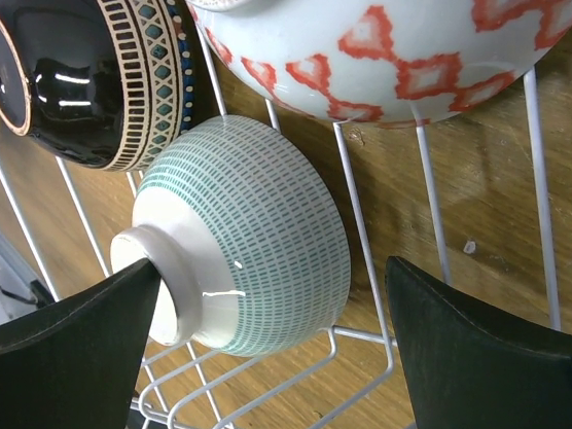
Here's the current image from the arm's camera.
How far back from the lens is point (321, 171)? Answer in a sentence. The camera is 0.182 m from point (321, 171).
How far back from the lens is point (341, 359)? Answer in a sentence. The camera is 0.223 m from point (341, 359).
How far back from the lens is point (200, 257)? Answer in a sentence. The camera is 0.143 m from point (200, 257).
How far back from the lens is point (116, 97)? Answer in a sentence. The camera is 0.168 m from point (116, 97).
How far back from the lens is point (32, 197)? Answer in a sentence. The camera is 0.467 m from point (32, 197).
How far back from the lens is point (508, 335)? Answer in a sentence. The camera is 0.073 m from point (508, 335).
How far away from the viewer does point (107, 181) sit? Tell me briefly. About 0.325 m.
